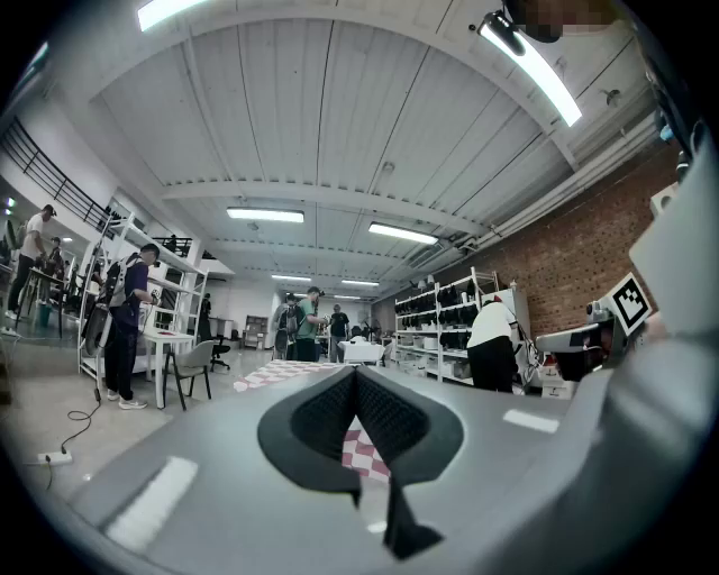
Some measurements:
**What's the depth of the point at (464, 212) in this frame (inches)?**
100.2 in.

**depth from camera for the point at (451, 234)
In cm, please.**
319.9 cm.

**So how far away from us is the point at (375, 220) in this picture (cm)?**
297.8 cm.

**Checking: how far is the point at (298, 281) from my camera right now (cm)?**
533.8 cm.

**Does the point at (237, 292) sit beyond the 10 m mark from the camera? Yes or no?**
No.

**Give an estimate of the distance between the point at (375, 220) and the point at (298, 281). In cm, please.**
340.8 cm.

